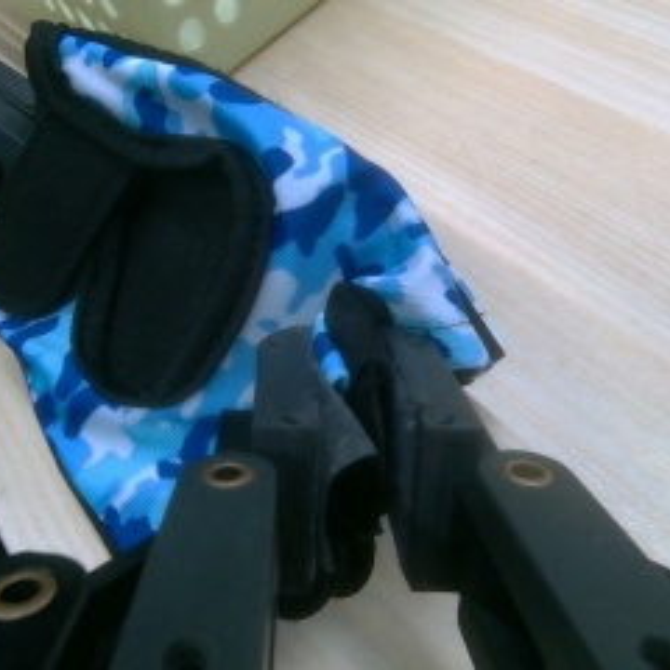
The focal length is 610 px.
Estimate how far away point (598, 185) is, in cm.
15.2
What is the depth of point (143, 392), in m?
0.13
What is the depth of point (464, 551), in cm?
7.2
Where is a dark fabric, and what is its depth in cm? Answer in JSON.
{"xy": [146, 202], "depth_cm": 13.1}
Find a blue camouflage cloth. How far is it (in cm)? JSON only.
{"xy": [113, 459], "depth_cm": 13.7}
